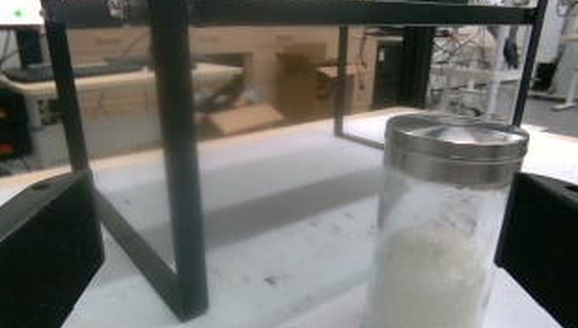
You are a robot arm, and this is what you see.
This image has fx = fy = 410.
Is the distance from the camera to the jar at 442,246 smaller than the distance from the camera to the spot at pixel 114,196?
Yes
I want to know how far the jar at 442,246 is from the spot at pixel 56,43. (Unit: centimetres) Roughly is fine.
About 30 cm
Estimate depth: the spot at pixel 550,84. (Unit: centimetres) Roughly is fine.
About 449 cm
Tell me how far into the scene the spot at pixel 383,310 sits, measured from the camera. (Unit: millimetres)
About 170 mm
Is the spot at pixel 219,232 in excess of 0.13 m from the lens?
Yes
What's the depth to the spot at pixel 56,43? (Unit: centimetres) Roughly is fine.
About 30 cm
